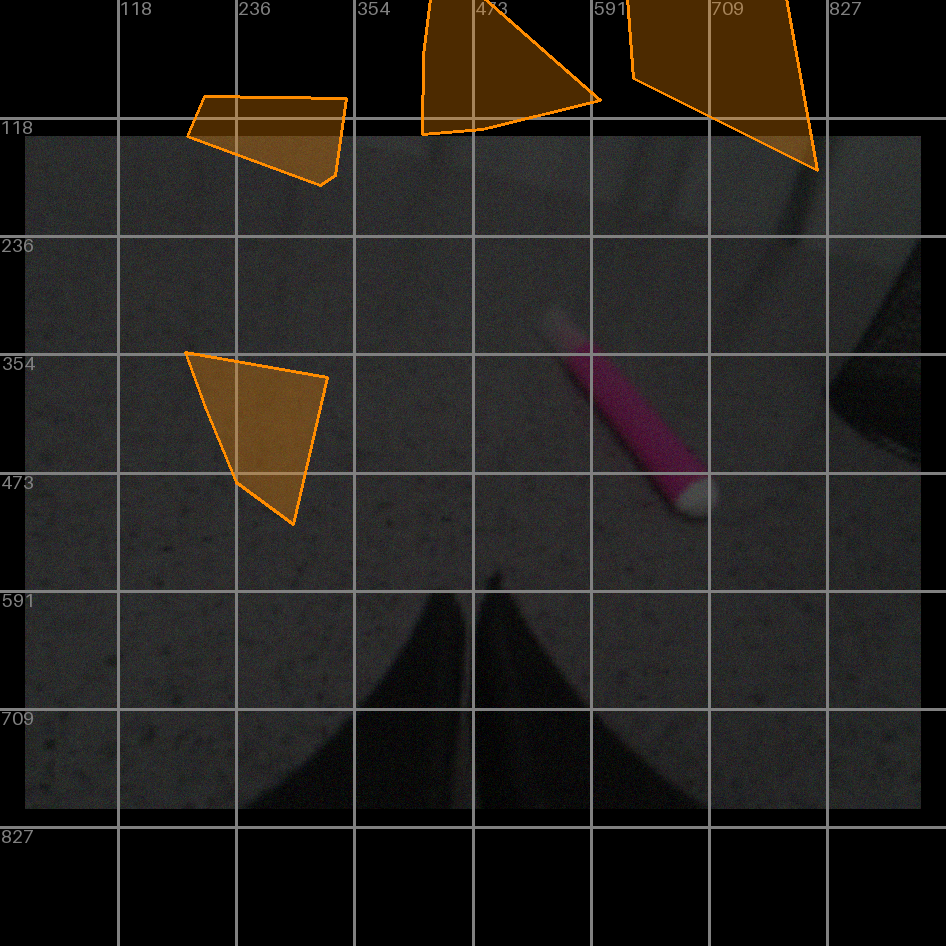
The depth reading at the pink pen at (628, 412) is 26.0 centimetres.
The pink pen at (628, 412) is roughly 1.6 centimetres across.
